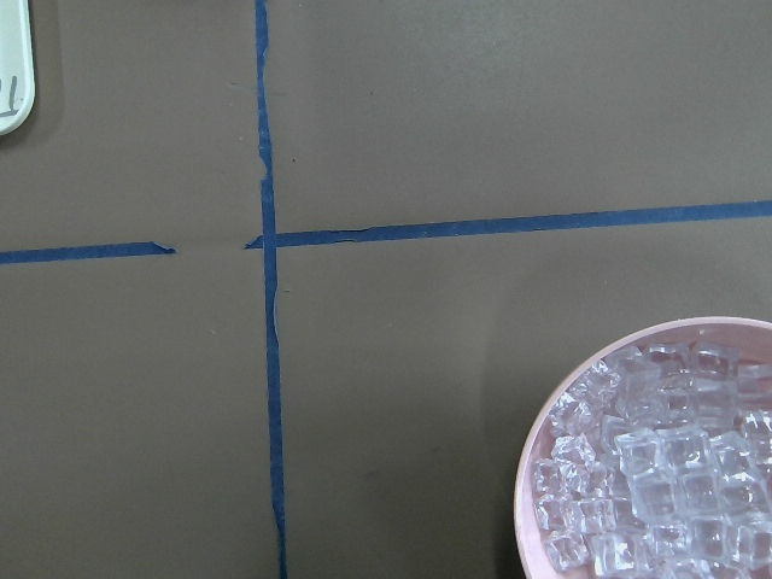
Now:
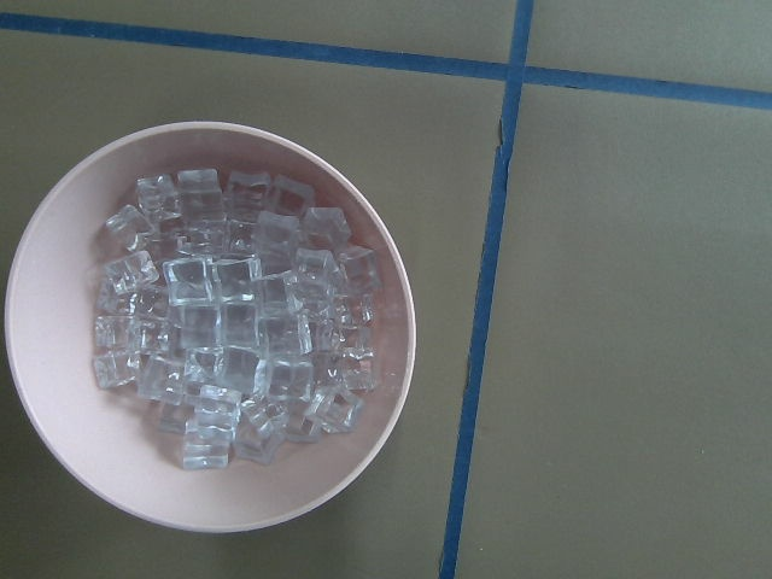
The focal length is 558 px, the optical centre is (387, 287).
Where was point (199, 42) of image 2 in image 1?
[557, 224]
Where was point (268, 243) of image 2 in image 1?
[707, 407]
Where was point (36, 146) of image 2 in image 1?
[415, 340]
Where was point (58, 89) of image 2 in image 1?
[429, 287]
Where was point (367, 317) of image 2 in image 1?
out of view
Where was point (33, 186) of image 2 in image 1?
[415, 377]
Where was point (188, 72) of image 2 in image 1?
[551, 252]
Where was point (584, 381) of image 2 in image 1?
out of view
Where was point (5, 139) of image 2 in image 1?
[384, 338]
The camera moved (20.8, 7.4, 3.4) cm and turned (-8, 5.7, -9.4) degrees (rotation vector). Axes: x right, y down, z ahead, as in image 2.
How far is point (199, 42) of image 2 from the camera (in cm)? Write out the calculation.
In image 1: (557, 224)
Lens distortion: small
Corrected for the turn = (557, 224) rotated by (8, -5.7, 9.4) degrees = (515, 171)
Shift in x = 515 - 199 = 316 px
Pixels from centre = 515 - 387 = 128 px
Depth = (focal length * move right - pixels from centre * move ahead) / shift = (558 * 20.8 - 128 * 3.4) / 316 = (11606.4 - 435.2) / 316 = 11171.2 / 316 = 35.4 cm
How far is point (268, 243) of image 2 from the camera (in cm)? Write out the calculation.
In image 1: (707, 407)
Lens distortion: small
Corrected for the turn = (707, 407) rotated by (8, -5.7, 9.4) degrees = (615, 366)
Shift in x = 615 - 268 = 347 px
Pixels from centre = 615 - 387 = 228 px
Depth = (focal length * move right - pixels from centre * move ahead) / shift = (558 * 20.8 - 228 * 3.4) / 347 = (11606.4 - 775.2) / 347 = 10831.2 / 347 = 31.2 cm
